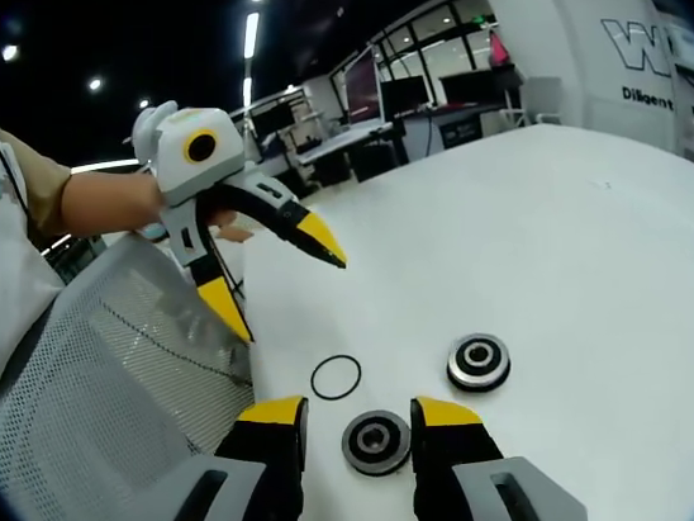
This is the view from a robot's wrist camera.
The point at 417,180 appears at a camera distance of 534 mm.
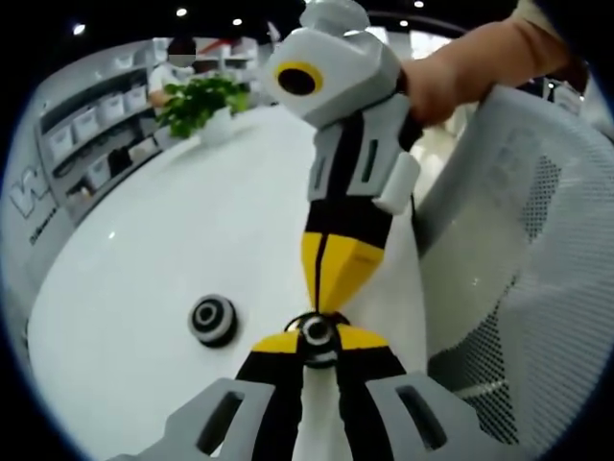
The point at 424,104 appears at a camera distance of 98 mm.
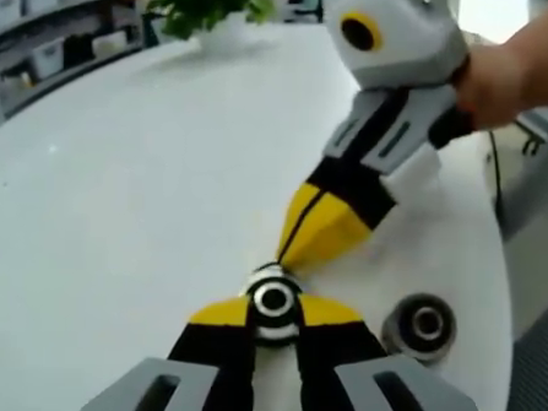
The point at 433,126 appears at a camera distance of 104 mm.
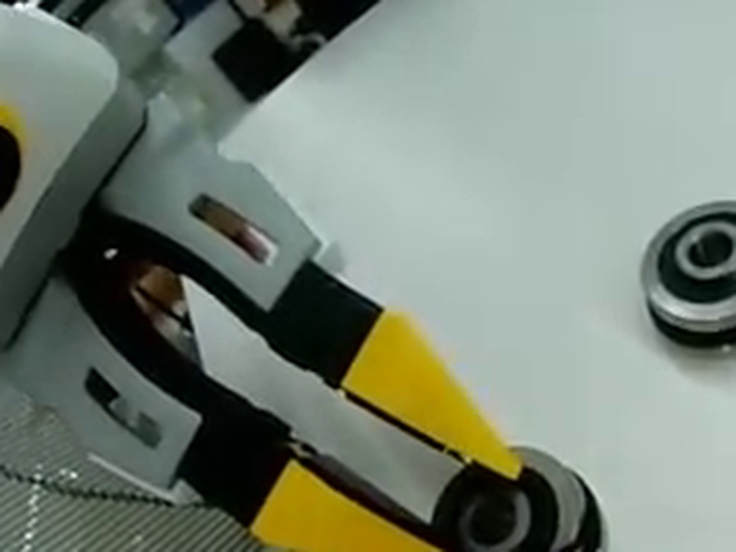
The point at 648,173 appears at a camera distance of 196 mm.
